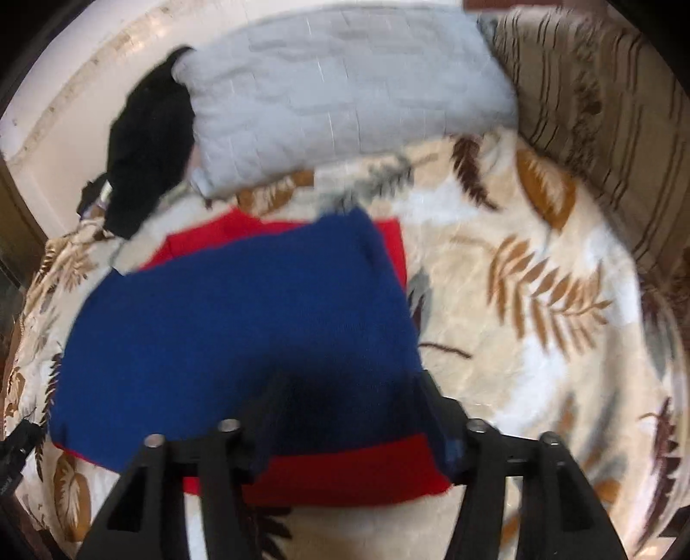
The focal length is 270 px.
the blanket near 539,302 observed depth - 18.7 centimetres
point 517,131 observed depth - 33.9 centimetres
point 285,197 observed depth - 31.2 centimetres
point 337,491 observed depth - 11.7 centimetres
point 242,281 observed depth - 21.3 centimetres
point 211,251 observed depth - 24.9 centimetres
